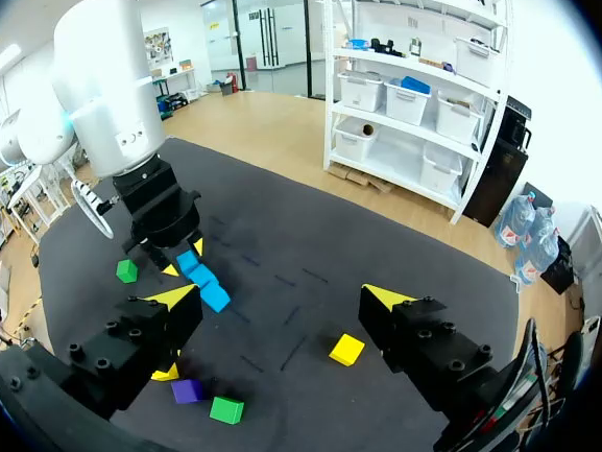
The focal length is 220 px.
Which one is closer to the lens, point (x=253, y=57) or point (x=242, y=242), in this image?
Options: point (x=253, y=57) | point (x=242, y=242)
Answer: point (x=242, y=242)
Say the depth of point (x=471, y=284).
Options: 8 inches | 12 inches
Answer: 12 inches
What's the front-to-back distance from point (x=353, y=216) to point (x=439, y=119), relative to the camera?
Options: 47 inches | 22 inches | 10 inches | 5 inches
Answer: 22 inches
What distance separates point (x=320, y=165) from the camera?
Options: 67 inches | 155 inches | 102 inches
Answer: 67 inches
How far does the camera sit from point (x=301, y=79)?
Options: 225 inches | 108 inches | 52 inches | 25 inches
Answer: 108 inches
Tell me the distance between point (x=439, y=119) and point (x=301, y=79).
Options: 59 inches | 35 inches | 98 inches
Answer: 98 inches
How far off is point (x=320, y=165) from point (x=353, y=216)?
Options: 171 inches | 96 inches | 54 inches | 303 inches
Answer: 54 inches
